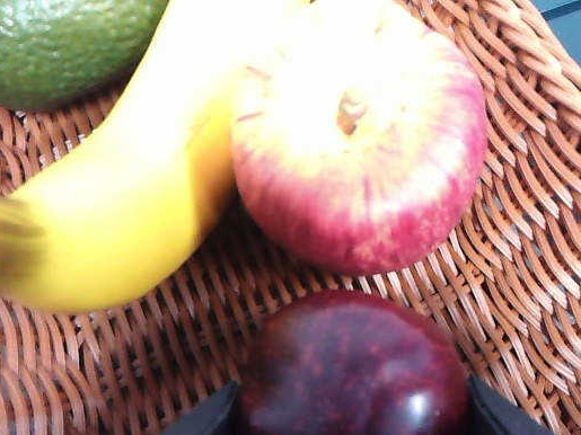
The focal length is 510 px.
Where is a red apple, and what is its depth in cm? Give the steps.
Position in the image: (358, 135)
Opposite edges: (281, 245), (436, 33)
Size in pixels = √((436 - 281)² + (245 - 33)²) = 263 px
Actual size ≈ 6.6 cm
Depth = focal length · actual size / size in pixels = 510 · 6.6 / 263 = 12.8 cm
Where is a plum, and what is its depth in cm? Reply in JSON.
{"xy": [353, 411], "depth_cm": 9.6}
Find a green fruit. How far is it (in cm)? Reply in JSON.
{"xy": [64, 38], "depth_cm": 16.1}
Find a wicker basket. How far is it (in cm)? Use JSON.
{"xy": [573, 258], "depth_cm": 14.4}
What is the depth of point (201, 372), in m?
0.165
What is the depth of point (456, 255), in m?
0.176
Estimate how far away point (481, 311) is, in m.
0.173
